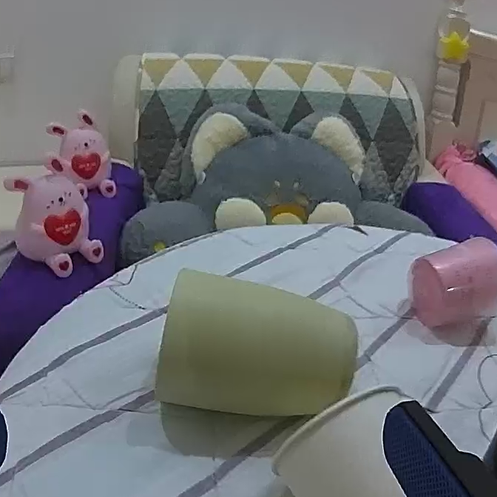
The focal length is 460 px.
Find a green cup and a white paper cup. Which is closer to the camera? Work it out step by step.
Green cup: pixel (240, 346), depth ≈ 22.4 cm
White paper cup: pixel (335, 470), depth ≈ 17.0 cm
Comparison: 17.0 < 22.4
Closer: white paper cup
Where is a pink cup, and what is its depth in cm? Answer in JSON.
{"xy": [462, 282], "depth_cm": 29.6}
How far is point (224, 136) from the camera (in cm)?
88.5
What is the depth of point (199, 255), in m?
0.400
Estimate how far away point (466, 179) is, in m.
0.980
